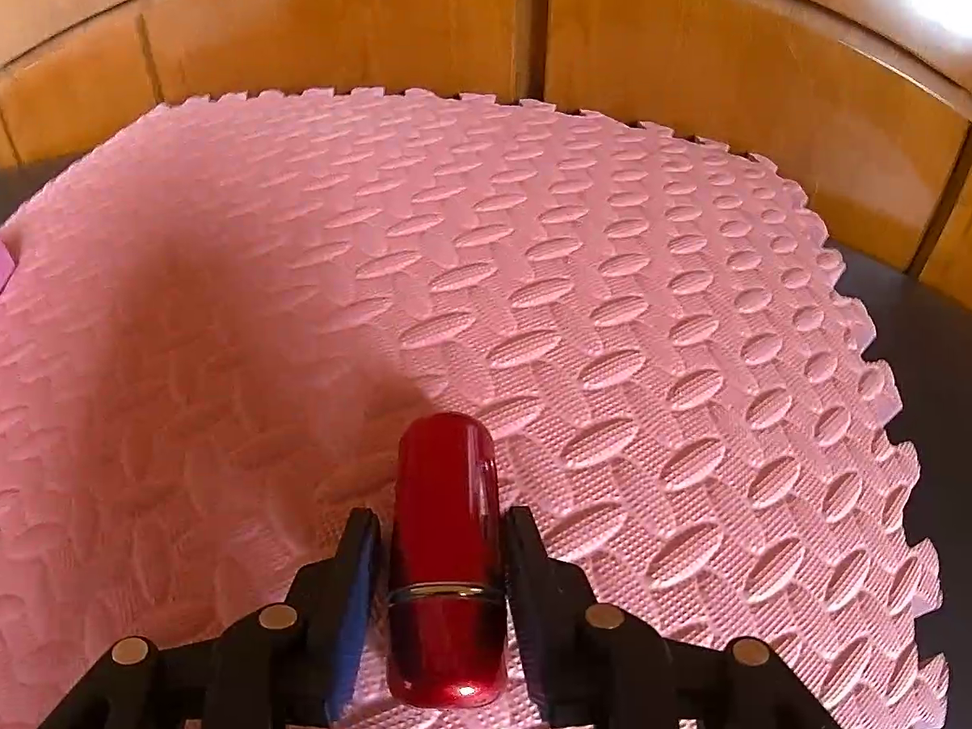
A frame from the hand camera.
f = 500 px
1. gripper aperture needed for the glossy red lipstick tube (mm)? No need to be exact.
25
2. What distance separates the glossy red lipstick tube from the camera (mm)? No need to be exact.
103
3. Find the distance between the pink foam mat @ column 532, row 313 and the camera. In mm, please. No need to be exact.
184
